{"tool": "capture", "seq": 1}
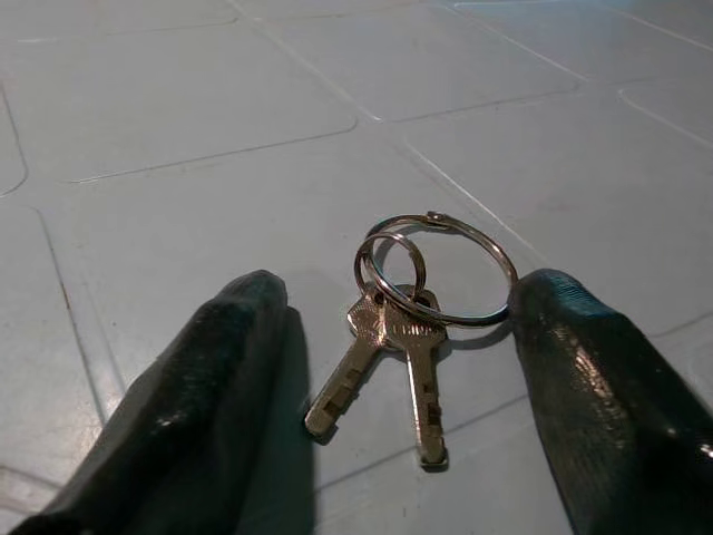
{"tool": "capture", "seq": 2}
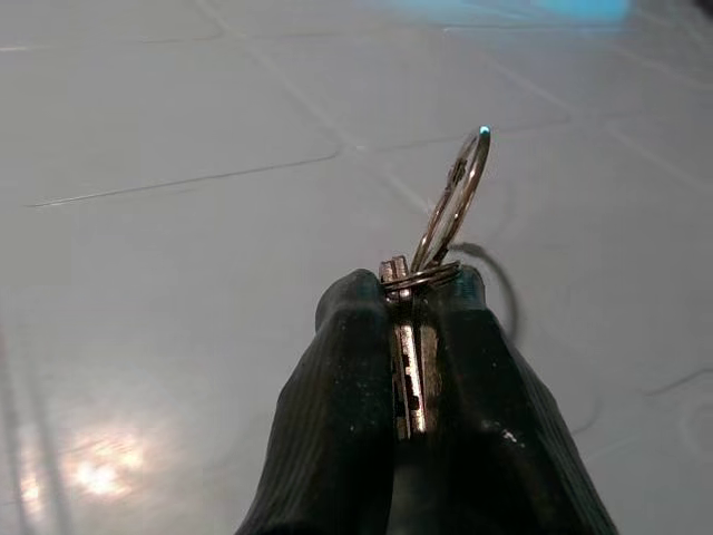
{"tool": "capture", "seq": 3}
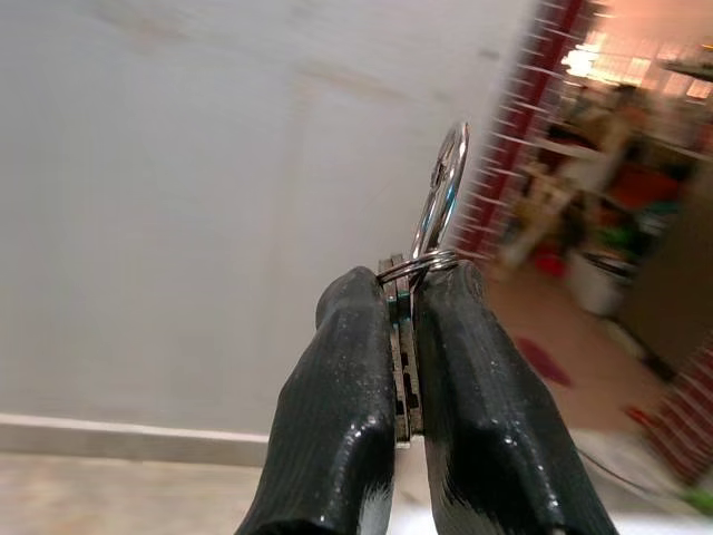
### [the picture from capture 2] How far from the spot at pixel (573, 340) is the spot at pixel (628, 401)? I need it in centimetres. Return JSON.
{"estimate_cm": 1.7}

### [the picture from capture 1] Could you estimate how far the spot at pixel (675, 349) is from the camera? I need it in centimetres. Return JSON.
{"estimate_cm": 11.0}

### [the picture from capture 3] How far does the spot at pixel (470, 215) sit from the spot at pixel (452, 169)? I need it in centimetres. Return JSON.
{"estimate_cm": 66.3}

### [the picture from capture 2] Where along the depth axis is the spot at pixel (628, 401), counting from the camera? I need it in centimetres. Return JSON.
{"estimate_cm": 9.9}

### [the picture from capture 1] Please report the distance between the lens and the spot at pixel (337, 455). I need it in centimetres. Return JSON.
{"estimate_cm": 8.7}

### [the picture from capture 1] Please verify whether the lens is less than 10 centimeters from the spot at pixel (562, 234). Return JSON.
{"estimate": false}

